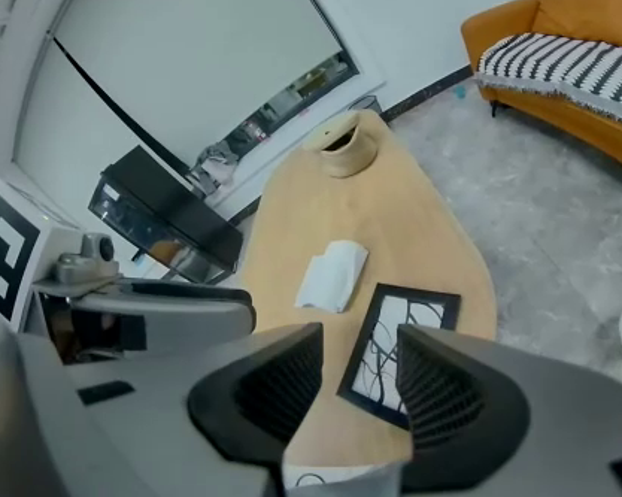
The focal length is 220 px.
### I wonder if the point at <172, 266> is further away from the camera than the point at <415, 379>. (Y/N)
Y.

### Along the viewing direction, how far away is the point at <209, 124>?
1.64m.

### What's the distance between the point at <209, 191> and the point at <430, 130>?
1.72m.

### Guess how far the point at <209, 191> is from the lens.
1.80m.

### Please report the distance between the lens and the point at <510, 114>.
0.72m.

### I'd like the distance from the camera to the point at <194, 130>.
1.68m.

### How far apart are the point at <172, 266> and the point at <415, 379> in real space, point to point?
2.13m.

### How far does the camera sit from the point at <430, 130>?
1.08m.

